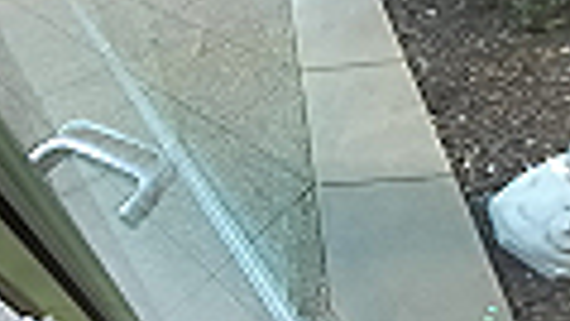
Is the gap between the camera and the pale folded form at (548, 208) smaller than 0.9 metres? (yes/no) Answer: No
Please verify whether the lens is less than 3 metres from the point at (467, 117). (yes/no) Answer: Yes
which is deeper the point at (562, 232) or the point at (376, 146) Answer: The point at (376, 146)
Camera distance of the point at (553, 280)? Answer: 1.3 metres
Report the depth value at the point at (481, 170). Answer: 1.5 metres
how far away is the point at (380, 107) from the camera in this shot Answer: 1.7 metres
